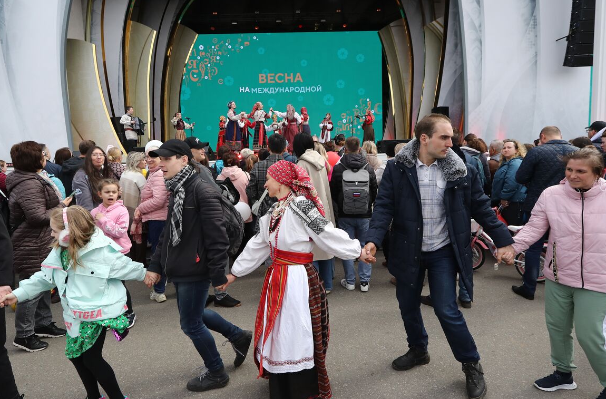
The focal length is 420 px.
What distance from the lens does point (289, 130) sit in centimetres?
1527

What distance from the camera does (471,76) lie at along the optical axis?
38.3 feet

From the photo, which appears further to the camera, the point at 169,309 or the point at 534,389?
the point at 169,309

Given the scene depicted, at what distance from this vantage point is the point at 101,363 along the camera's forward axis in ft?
8.03

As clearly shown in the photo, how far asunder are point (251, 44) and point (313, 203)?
1805 centimetres

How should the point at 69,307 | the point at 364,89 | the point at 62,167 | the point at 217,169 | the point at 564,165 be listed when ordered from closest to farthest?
the point at 69,307 < the point at 564,165 < the point at 62,167 < the point at 217,169 < the point at 364,89

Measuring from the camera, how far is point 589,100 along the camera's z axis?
11021 mm

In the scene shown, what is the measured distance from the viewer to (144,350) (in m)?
3.49

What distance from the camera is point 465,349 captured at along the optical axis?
274cm

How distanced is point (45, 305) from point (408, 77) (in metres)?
18.4

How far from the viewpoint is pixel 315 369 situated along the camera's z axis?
103 inches

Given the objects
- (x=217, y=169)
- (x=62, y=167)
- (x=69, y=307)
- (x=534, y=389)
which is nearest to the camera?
(x=69, y=307)

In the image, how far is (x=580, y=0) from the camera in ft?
33.1

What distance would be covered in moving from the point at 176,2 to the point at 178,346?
17953 mm

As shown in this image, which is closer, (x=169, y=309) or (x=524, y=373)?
(x=524, y=373)

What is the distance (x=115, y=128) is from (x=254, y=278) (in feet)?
36.4

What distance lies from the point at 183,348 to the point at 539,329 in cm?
307

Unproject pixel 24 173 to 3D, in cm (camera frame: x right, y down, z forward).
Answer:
(-246, -23, 362)

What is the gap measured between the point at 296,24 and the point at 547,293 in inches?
822

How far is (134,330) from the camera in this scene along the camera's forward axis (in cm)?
388

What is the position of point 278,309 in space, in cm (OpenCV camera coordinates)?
(-15, 65, 247)

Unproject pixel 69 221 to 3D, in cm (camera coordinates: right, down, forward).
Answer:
(-132, 12, 233)

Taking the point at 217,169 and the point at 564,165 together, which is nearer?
the point at 564,165
